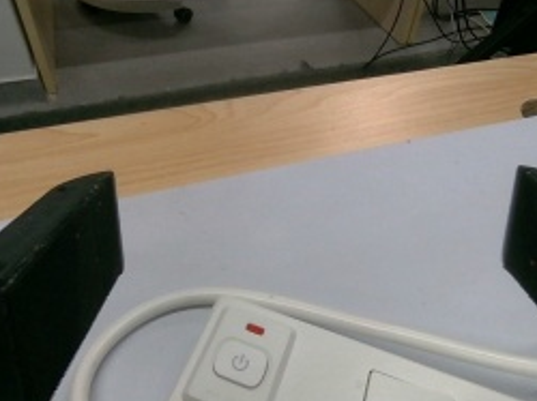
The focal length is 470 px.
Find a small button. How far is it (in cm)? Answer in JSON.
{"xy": [239, 363], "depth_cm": 16.2}
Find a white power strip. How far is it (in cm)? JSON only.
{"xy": [276, 372], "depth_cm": 16.2}
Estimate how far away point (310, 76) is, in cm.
149.9
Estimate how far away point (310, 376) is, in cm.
16.3
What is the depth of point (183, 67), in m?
1.507
